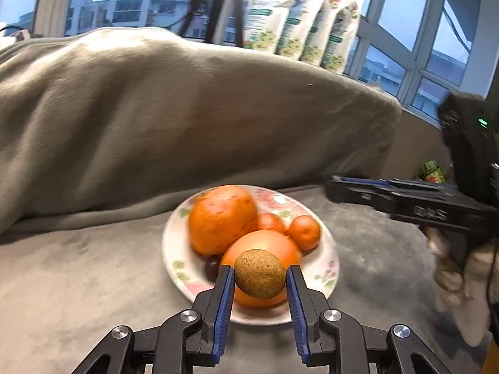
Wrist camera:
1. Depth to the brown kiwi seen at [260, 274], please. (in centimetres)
About 11.6 centimetres.
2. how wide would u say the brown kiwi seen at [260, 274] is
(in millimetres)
About 27 millimetres.
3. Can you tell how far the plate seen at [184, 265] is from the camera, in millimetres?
About 198 millimetres.
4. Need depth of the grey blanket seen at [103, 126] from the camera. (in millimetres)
About 177 millimetres.
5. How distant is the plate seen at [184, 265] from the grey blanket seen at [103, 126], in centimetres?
About 16.0 centimetres.
